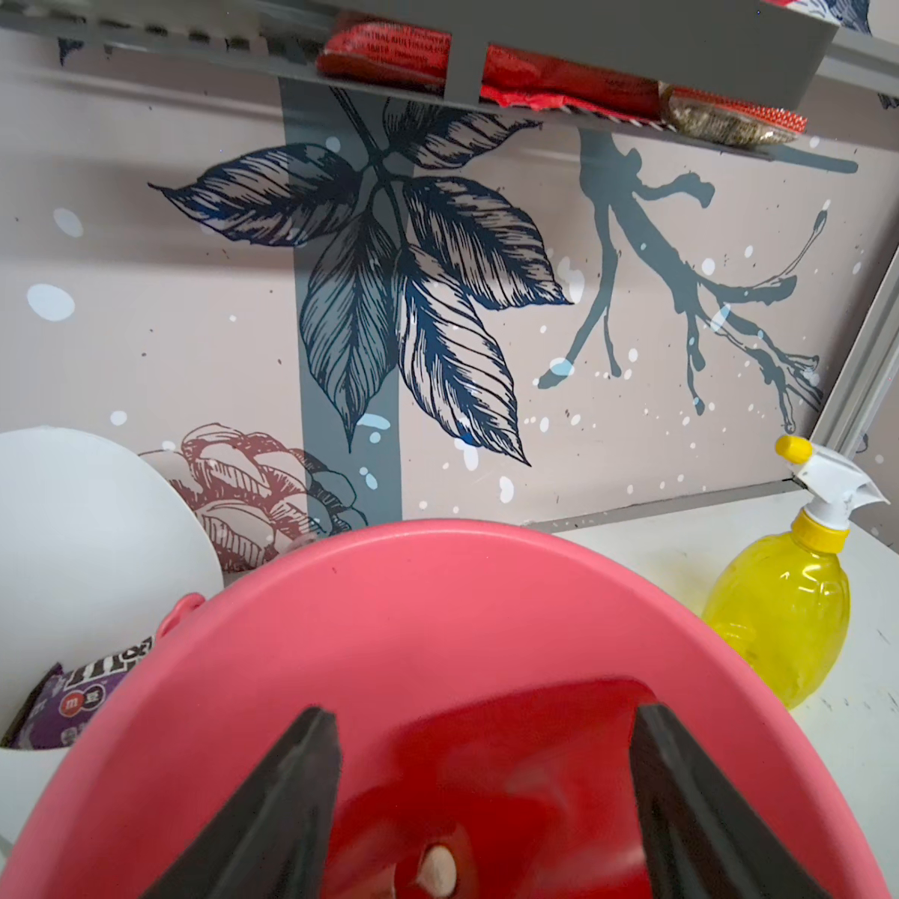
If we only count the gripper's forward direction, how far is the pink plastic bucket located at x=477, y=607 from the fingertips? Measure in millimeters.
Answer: 109 millimeters
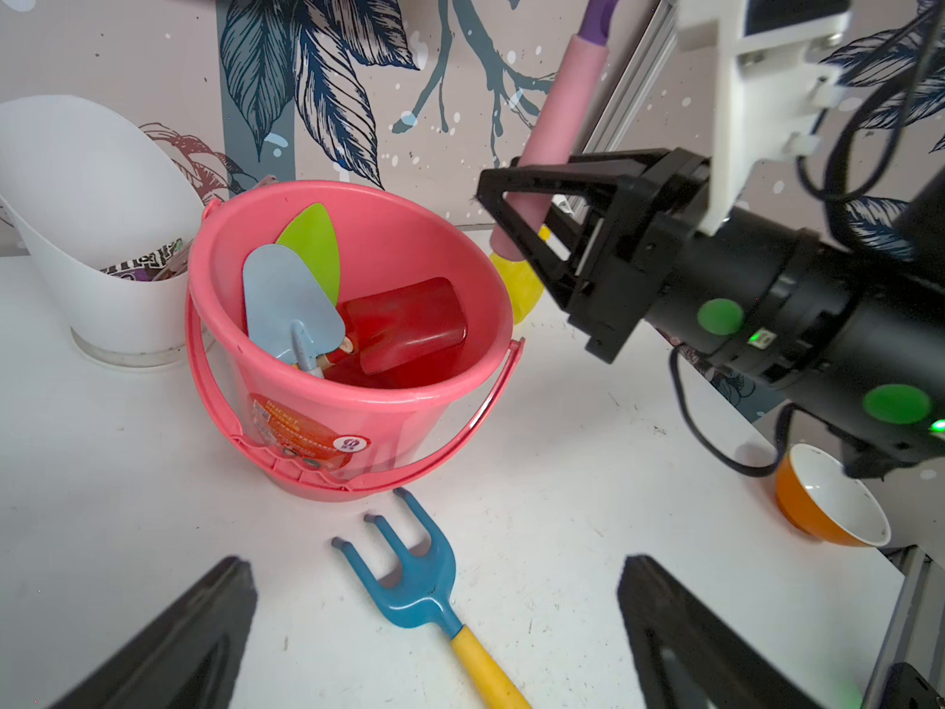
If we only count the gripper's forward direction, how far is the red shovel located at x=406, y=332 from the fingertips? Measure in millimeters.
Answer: 234 millimeters
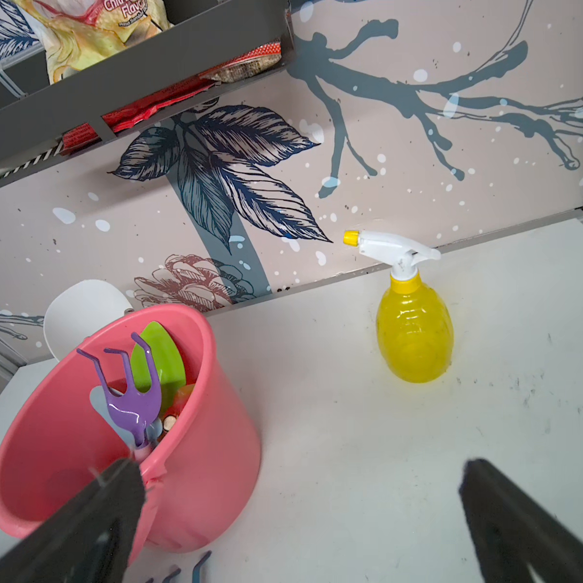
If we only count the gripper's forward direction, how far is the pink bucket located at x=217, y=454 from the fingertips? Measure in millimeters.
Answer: 145 millimeters
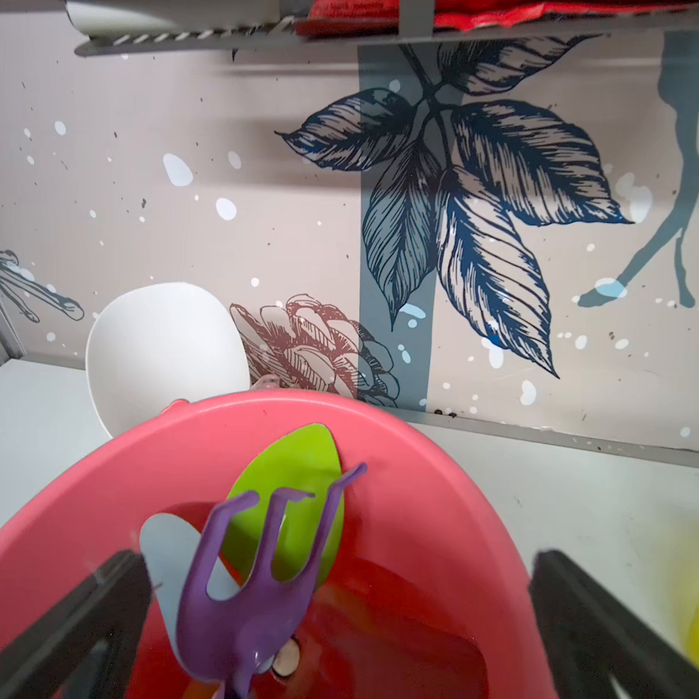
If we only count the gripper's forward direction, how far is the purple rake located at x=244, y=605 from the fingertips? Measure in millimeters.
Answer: 47 millimeters
